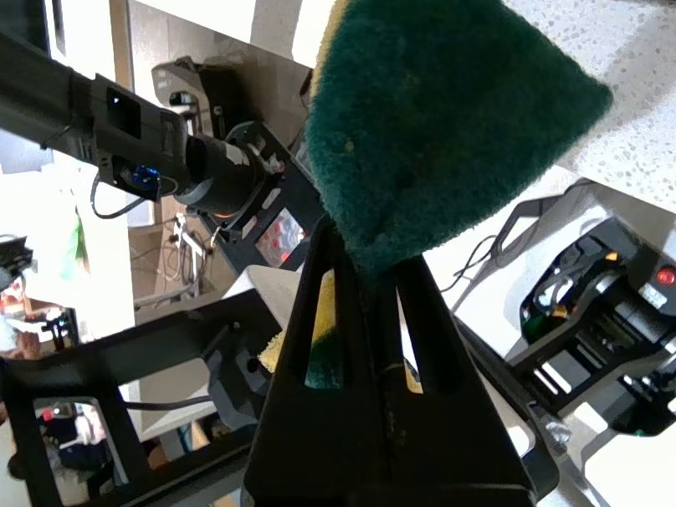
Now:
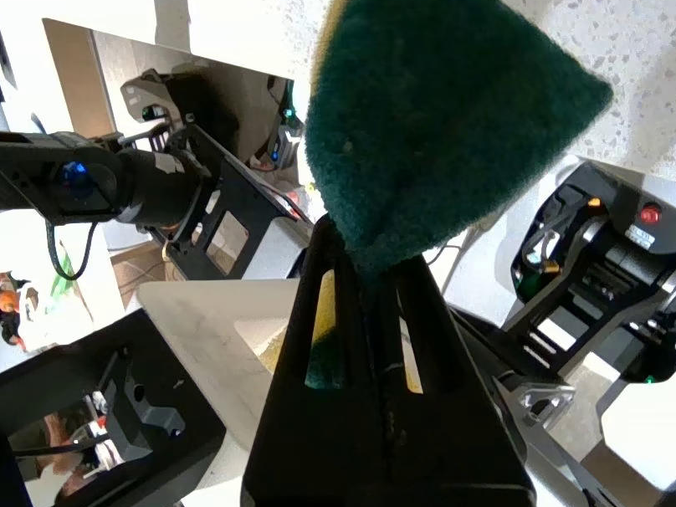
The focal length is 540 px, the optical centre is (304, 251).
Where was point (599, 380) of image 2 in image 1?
[584, 428]
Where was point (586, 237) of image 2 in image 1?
[599, 288]
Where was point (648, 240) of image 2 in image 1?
[660, 300]
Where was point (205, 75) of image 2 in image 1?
[237, 71]
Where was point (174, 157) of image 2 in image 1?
[241, 150]
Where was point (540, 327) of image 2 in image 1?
[544, 366]
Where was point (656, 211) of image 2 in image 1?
[673, 274]
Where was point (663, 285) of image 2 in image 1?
[666, 345]
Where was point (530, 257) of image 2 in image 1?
[540, 299]
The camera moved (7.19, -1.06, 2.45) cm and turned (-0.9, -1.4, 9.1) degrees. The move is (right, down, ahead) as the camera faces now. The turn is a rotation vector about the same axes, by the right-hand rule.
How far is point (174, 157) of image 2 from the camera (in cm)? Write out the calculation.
Same point in image 1: (241, 150)
Lens distortion: small
Corrected for the turn = (241, 150) rotated by (0.9, 1.4, -9.1) degrees = (238, 152)
Disparity in x = 238 - 174 = 64 px
Pixels from centre = 238 - 304 = -66 px
Depth = (focal length × move right - pixels from centre × move ahead) / disparity = (540 × 7.19 - (-66) × 2.45) / 64 = (3882.6 - (-161.7)) / 64 = 4044.3 / 64 = 63.2 cm
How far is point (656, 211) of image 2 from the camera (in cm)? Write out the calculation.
Same point in image 1: (673, 274)
Lens distortion: too large to triangulate
Estimated depth ≈ 81.7 cm
